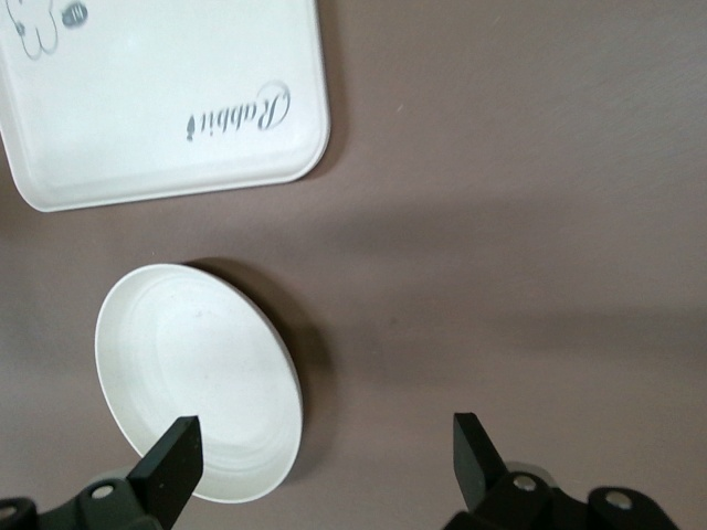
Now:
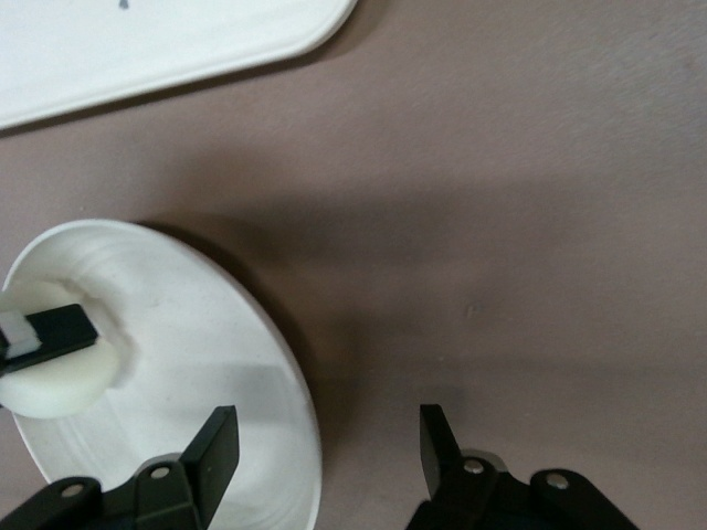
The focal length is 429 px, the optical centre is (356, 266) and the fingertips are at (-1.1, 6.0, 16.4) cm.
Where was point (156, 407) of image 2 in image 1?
[196, 382]
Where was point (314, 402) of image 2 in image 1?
[299, 377]
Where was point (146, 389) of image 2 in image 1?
[190, 370]
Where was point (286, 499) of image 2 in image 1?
[280, 440]
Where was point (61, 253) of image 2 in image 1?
[139, 284]
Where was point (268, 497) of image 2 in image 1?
[269, 439]
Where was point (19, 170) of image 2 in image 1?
[110, 230]
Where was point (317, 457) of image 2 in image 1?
[298, 409]
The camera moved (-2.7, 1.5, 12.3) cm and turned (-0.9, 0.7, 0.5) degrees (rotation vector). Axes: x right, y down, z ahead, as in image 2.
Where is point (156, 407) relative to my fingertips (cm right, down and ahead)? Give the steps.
In image 1: (196, 382)
Lens distortion: small
Without the rotation = (196, 382) rotated by (0.9, -0.7, -0.5) degrees = (192, 377)
Parallax in x = 192 - 156 = 36 px
Pixels from centre = 192 - 356 = -164 px
Depth = (focal length × move right - pixels from centre × move ahead) / parallax = (429 × (-2.7) - (-164) × 12.3) / 36 = (-1158.3 - (-2017.2)) / 36 = 858.9 / 36 = 23.9 cm
Right of the camera ≈ -11.3 cm
Down from the camera ≈ 8.0 cm
Offset = (right, down, depth) - fingertips = (-11.3, 8.0, 23.9) - (-1.1, 6.0, 16.4) = (-10.2, 2.0, 7.5) cm
Between the fingers? no
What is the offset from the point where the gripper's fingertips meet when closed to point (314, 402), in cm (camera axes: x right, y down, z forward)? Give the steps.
In image 1: (299, 377)
Lens distortion: small
Without the rotation = (299, 377) rotated by (0.9, -0.7, -0.5) degrees = (295, 371)
Parallax in y = 371 - 402 = -31 px
Pixels from centre = 371 - 266 = 105 px
Depth = (focal length × move down - pixels from centre × move ahead) / parallax = (429 × 1.5 - 105 × 12.3) / (-31) = (643.5 - 1291.5) / (-31) = -648 / (-31) = 20.9 cm
Right of the camera = (x - centre x) × depth / focal length = (314 - 356) × 20.9 / 429 = -2.0 cm
Down from the camera = (y - centre y) × depth / focal length = (402 - 266) × 20.9 / 429 = 6.6 cm
Offset = (right, down, depth) - fingertips = (-2.0, 6.6, 20.9) - (-1.1, 6.0, 16.4) = (-0.9, 0.6, 4.5) cm
Between the fingers? no
